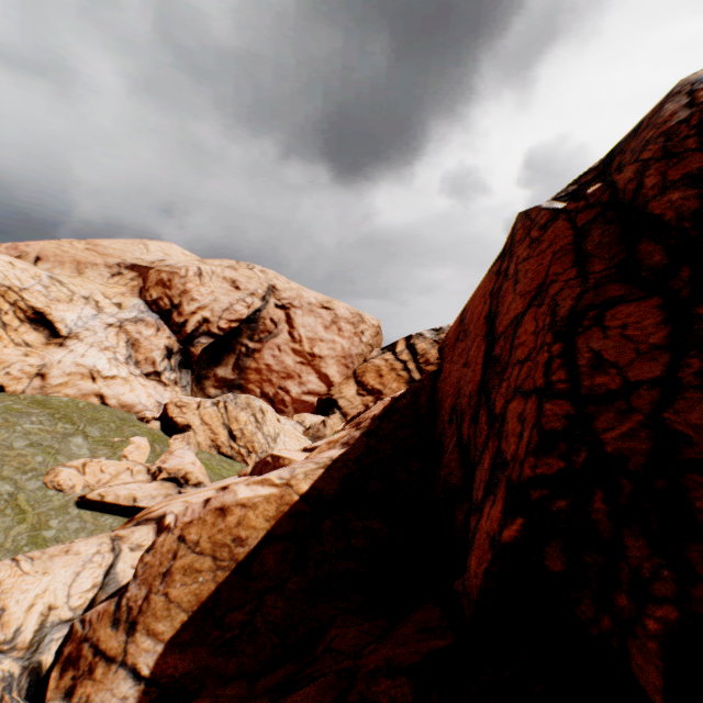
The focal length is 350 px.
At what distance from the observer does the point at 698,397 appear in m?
4.56

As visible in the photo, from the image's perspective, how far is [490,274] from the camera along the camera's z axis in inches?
484

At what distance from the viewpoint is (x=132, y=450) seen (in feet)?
72.7

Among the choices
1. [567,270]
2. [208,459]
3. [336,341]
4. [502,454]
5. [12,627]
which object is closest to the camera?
[502,454]

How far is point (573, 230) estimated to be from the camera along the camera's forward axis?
7887 millimetres

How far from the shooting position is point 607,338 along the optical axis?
575 cm

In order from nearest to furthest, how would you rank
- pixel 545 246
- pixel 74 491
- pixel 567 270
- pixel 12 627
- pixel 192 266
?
pixel 567 270 < pixel 545 246 < pixel 12 627 < pixel 74 491 < pixel 192 266

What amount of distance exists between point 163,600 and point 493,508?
9266mm

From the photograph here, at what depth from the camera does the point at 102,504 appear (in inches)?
674

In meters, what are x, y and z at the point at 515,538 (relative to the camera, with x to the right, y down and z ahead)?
(2.55, 2.91, 5.47)

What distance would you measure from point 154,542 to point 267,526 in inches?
148

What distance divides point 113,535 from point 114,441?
36.9 feet

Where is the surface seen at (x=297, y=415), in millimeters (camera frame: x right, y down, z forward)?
(-5371, 6347, 34719)

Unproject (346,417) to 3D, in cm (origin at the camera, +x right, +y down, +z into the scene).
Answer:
(-52, 697, 3684)

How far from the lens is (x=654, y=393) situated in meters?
4.92

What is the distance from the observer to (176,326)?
3609 cm

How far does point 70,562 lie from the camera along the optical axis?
11383mm

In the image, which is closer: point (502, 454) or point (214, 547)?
point (502, 454)

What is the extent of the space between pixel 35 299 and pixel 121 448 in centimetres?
1715

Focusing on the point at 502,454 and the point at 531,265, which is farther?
the point at 531,265

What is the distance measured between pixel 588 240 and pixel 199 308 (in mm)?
35578

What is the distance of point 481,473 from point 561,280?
4297mm

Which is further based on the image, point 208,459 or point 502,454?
point 208,459
